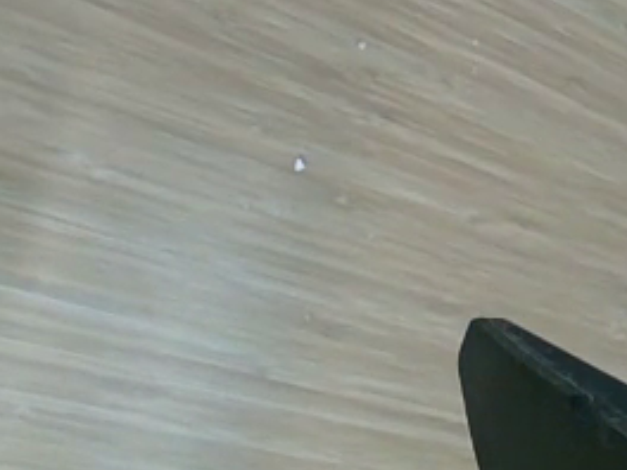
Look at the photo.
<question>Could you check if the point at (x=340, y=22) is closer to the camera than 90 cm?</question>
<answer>yes</answer>
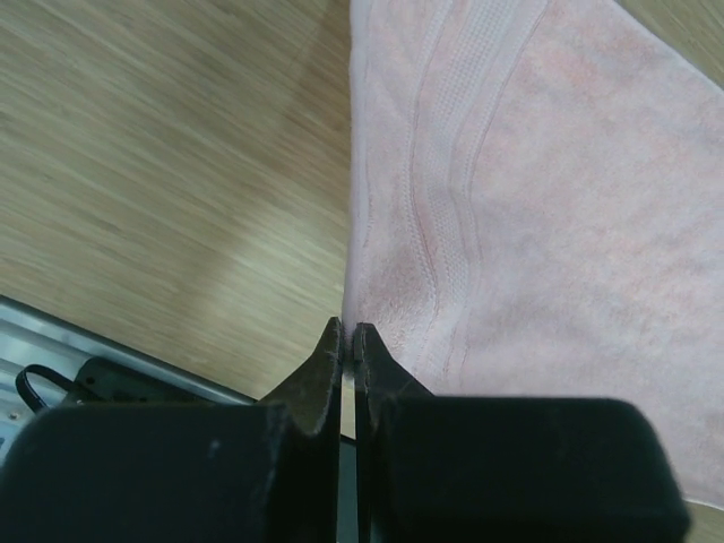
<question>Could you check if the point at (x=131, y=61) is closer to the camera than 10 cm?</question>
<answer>no</answer>
